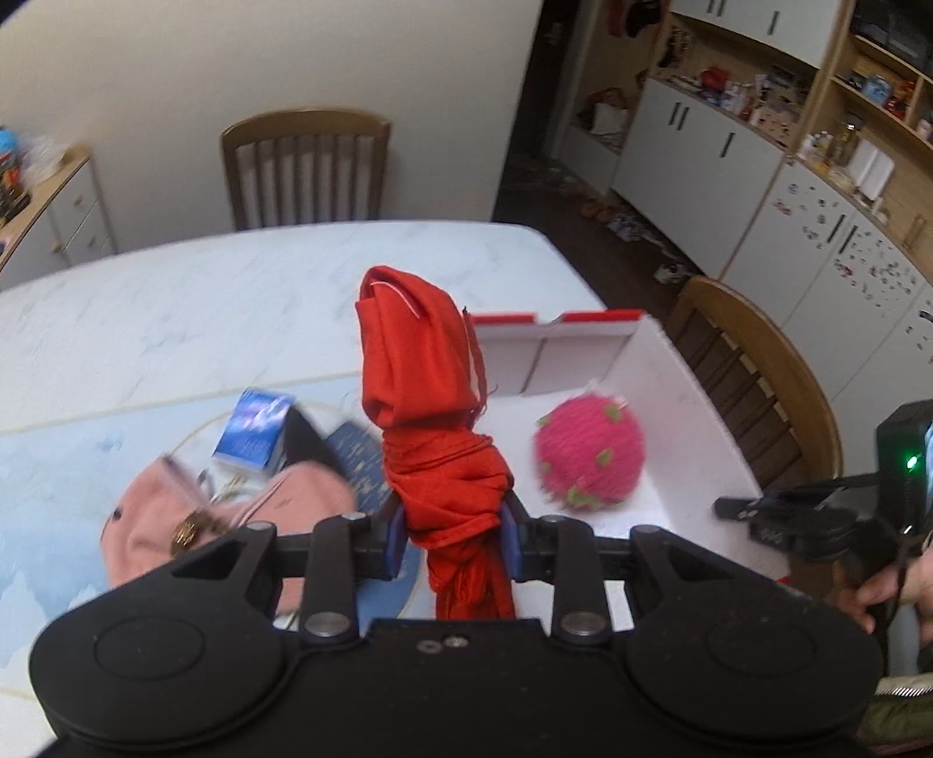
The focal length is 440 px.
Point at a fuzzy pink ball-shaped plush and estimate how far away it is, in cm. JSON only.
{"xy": [590, 441], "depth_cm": 32.2}
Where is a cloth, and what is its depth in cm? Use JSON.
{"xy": [423, 359], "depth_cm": 13.3}
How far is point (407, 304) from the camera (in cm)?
13.7
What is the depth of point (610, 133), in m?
2.334
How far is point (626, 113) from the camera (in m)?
2.212
